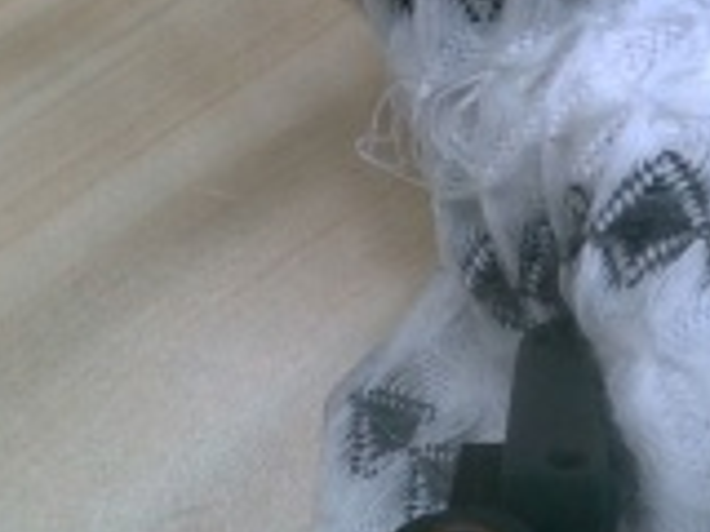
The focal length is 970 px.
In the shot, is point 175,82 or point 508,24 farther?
point 175,82

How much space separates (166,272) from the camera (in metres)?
0.135

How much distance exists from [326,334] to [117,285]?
0.027 m

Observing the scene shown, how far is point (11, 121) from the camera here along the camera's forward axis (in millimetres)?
145

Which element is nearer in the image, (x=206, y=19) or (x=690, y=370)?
(x=690, y=370)

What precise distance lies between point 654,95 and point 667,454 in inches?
1.26

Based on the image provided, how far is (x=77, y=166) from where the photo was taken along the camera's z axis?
142mm

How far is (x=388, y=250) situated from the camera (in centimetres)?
13.6

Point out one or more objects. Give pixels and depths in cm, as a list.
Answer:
- sock (641, 135): 8.3 cm

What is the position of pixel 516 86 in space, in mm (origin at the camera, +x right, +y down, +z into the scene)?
(15, -17, 91)

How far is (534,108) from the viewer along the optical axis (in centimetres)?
9.0

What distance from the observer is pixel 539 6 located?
0.090 metres

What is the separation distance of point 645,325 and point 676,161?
0.015 meters

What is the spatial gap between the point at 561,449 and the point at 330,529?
0.127 ft

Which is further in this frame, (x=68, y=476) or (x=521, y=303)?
(x=68, y=476)

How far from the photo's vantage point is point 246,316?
0.434 ft

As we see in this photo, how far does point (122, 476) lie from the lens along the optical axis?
0.123 m

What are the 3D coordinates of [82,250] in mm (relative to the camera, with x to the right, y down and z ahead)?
(-34, -2, 136)
